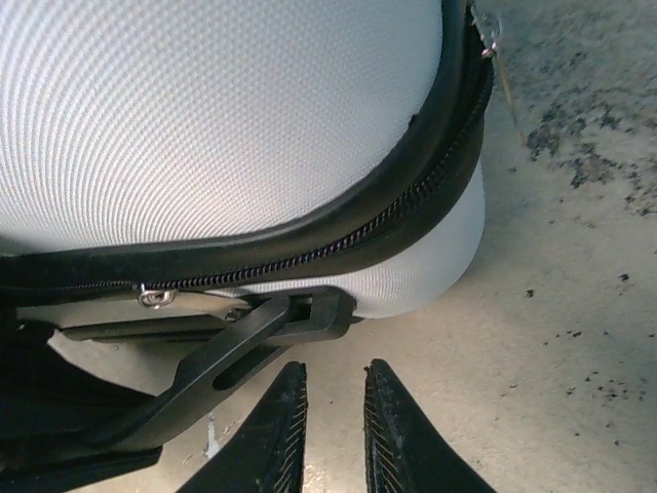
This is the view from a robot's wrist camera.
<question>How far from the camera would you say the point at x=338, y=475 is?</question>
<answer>Approx. 7.3 in</answer>
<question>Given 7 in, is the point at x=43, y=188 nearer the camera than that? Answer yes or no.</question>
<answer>Yes</answer>
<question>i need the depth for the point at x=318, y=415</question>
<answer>Approx. 7.9 in</answer>
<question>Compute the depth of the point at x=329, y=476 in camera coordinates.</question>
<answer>Approx. 7.4 in</answer>
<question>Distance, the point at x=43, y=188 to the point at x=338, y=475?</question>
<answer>Approx. 6.7 in</answer>
